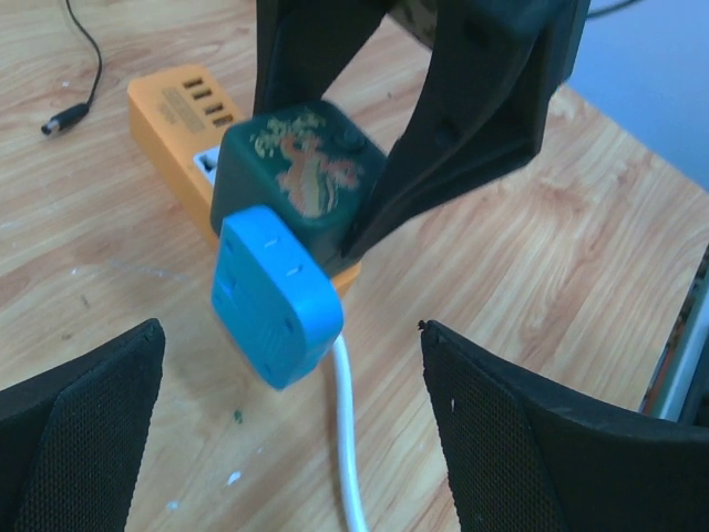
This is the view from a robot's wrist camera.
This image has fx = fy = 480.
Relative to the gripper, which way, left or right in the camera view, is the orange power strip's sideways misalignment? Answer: left
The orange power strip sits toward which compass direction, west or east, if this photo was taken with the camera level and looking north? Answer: west
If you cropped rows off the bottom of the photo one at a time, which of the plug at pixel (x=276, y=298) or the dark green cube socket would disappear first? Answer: the plug
